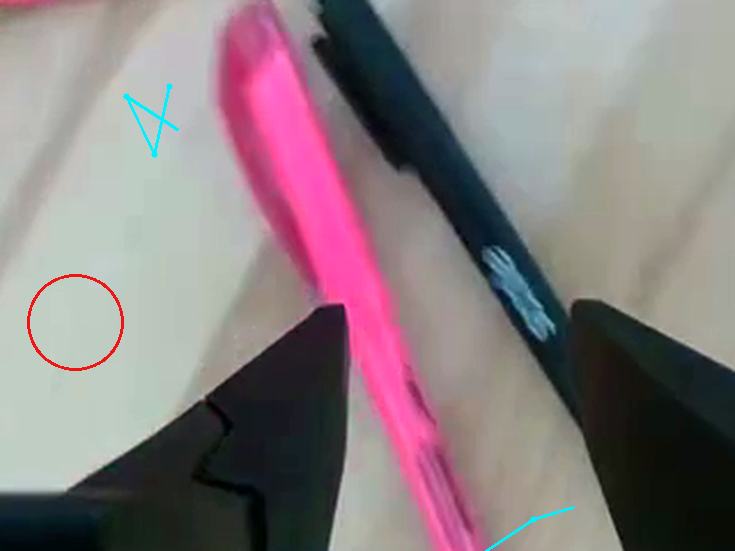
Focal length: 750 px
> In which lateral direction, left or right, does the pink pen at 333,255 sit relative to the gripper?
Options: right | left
left
